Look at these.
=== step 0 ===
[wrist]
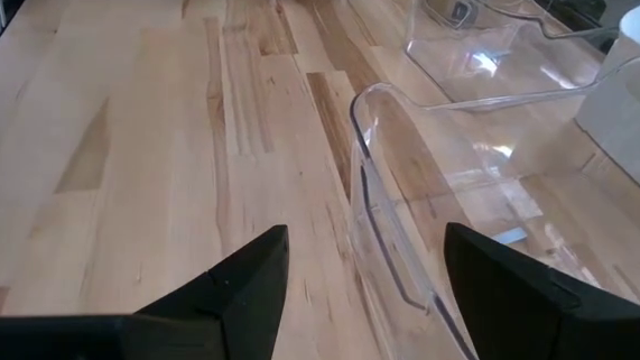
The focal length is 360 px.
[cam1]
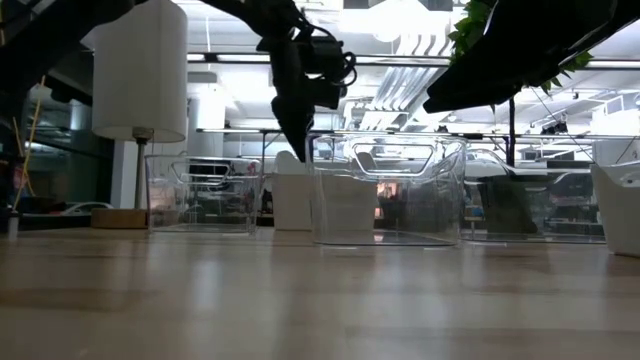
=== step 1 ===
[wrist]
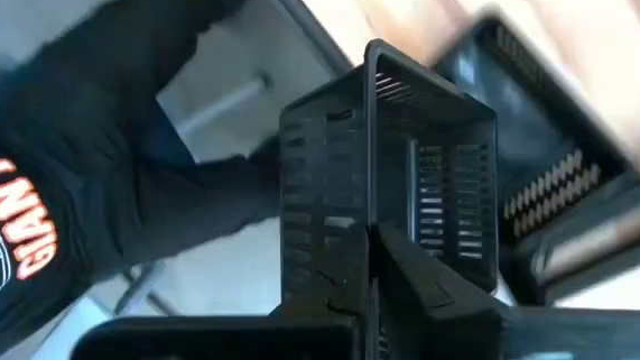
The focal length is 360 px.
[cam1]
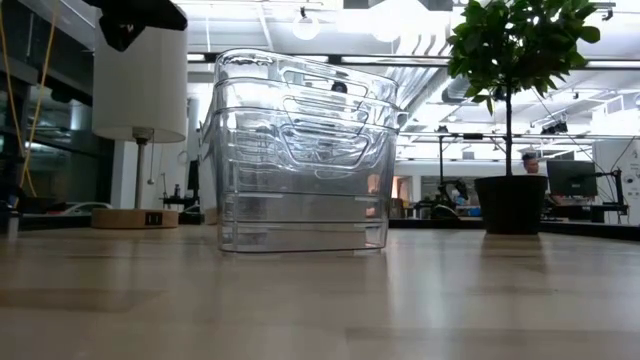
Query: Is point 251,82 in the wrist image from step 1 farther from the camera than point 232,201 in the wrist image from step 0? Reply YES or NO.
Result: YES
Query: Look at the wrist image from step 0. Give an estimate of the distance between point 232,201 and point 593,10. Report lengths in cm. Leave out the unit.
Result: 57.6
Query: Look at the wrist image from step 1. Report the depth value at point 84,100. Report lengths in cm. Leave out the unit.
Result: 40.5
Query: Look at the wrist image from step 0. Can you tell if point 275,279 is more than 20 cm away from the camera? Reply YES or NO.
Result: NO
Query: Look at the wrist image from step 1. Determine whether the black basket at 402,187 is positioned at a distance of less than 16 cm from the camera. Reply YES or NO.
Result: NO
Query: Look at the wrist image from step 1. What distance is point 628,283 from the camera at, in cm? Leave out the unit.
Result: 30.9
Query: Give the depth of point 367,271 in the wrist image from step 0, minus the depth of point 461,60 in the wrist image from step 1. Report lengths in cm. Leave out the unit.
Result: -4.4
